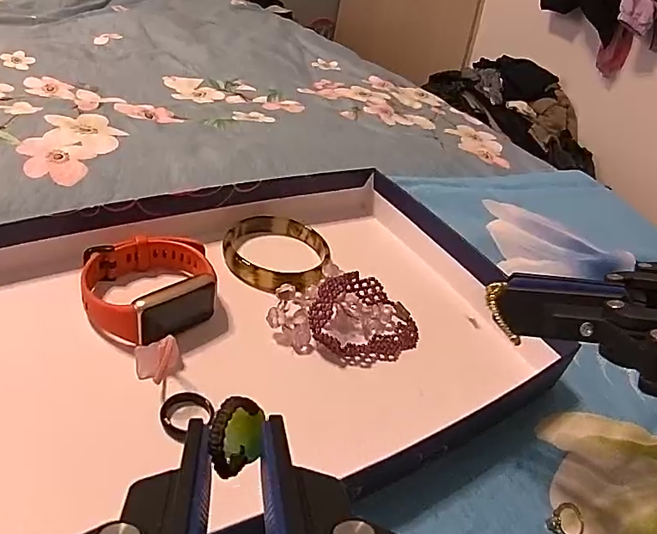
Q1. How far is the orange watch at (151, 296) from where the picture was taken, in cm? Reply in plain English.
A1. The range from the camera to the orange watch at (151, 296) is 21.9 centimetres.

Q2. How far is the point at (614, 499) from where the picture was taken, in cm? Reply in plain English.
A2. The range from the camera to the point at (614, 499) is 21.6 centimetres.

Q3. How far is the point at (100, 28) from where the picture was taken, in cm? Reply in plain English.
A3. The range from the camera to the point at (100, 28) is 102.8 centimetres.

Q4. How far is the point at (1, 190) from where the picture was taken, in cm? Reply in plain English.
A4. The range from the camera to the point at (1, 190) is 39.6 centimetres.

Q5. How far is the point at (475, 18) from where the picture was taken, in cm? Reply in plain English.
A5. The range from the camera to the point at (475, 18) is 188.3 centimetres.

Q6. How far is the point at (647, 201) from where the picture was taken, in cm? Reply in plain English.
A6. The range from the camera to the point at (647, 201) is 146.9 centimetres.

